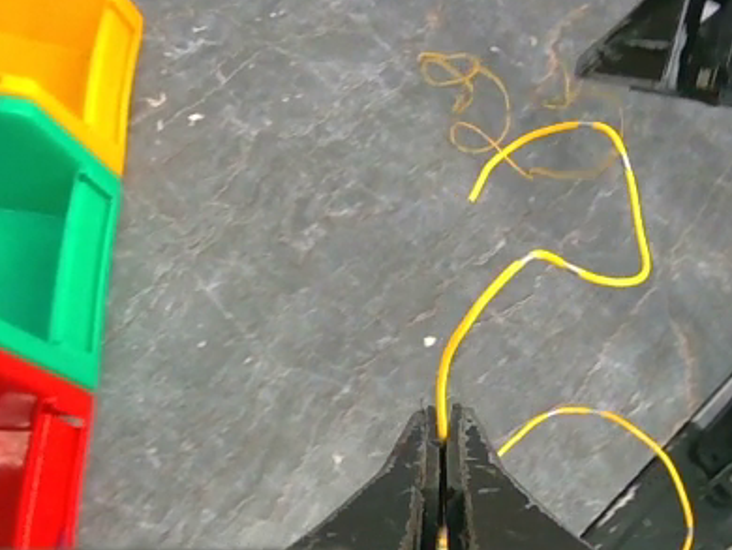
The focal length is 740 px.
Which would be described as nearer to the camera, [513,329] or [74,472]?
[74,472]

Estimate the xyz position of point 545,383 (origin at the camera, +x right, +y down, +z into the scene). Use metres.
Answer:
(0.117, 0.071, 0.466)

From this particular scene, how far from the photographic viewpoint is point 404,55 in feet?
1.89

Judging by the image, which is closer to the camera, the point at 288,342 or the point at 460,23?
the point at 288,342

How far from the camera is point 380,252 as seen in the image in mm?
477

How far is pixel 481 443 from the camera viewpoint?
12.1cm

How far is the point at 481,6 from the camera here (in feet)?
2.09

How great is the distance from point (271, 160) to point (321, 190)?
0.04 metres

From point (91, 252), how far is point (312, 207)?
0.15m

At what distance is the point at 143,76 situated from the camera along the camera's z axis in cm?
48.6

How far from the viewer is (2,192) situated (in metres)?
0.40

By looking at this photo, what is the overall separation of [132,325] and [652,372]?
1.121 ft

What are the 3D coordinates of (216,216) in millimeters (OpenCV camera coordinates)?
(-87, -34, 452)

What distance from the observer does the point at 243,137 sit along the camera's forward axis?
48.7cm

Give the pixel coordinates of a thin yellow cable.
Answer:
(541, 258)

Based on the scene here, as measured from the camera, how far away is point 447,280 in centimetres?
48.3

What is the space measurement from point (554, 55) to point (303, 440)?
419 millimetres

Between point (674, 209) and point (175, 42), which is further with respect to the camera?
point (674, 209)
